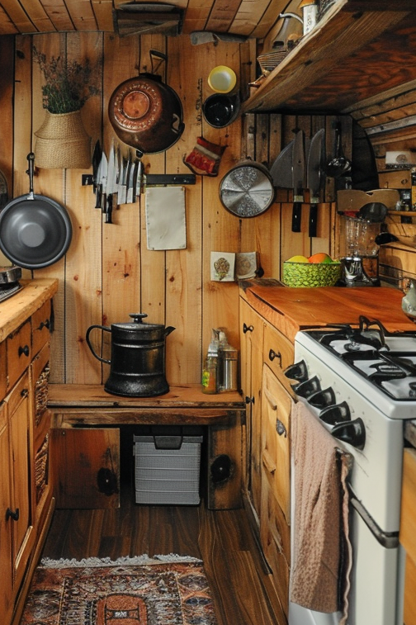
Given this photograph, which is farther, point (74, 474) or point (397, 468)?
point (74, 474)

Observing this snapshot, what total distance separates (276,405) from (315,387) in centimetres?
68

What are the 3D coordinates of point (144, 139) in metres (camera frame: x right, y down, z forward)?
(-0.32, -0.87, 3.30)

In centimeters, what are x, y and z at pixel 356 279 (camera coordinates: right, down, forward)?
(68, -16, 313)

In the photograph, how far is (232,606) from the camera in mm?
2473

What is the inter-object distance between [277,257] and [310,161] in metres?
0.52

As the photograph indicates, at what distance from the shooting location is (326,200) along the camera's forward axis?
137 inches

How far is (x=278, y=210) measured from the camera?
3530mm

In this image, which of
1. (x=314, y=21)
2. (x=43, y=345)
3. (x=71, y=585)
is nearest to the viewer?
(x=314, y=21)

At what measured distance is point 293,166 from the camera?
11.1 ft

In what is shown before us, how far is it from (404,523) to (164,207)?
2.46 m

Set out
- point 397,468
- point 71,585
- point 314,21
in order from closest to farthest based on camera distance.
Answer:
point 397,468
point 314,21
point 71,585

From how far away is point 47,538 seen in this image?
9.55 ft

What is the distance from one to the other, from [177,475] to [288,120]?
1.88 m

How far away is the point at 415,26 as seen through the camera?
1845mm

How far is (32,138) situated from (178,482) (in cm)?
189

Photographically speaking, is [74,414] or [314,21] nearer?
[314,21]

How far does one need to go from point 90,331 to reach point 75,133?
1.01 m

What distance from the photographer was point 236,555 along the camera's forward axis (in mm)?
2852

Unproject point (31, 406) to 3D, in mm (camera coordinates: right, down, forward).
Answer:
(-702, 373, 2616)

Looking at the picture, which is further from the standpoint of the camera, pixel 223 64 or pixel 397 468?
pixel 223 64

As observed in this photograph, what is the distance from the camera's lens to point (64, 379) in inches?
139

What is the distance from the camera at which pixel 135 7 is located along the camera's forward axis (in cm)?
291
